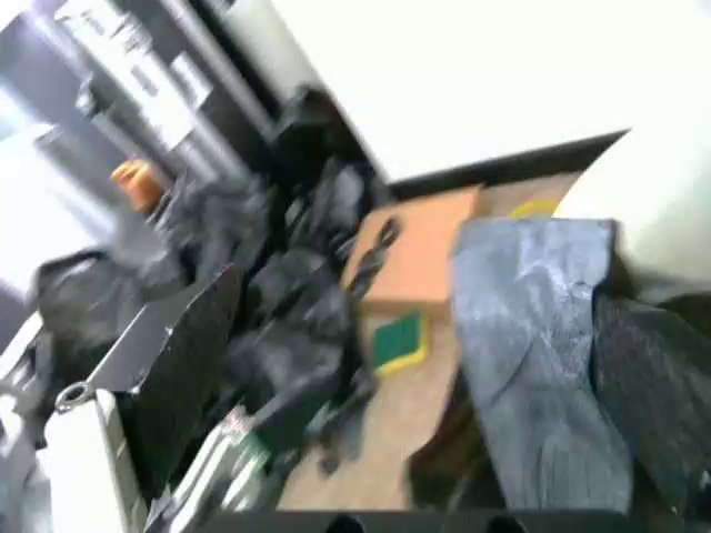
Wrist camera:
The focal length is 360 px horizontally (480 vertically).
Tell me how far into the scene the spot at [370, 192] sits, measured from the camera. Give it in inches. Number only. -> 36.9
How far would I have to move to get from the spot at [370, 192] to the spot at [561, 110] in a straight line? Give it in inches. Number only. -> 19.2
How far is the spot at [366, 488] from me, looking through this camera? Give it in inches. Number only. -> 22.7
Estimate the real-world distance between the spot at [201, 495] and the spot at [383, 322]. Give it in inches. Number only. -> 21.1
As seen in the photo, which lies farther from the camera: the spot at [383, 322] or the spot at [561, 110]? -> spot at [383, 322]
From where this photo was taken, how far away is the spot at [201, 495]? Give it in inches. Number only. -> 7.7
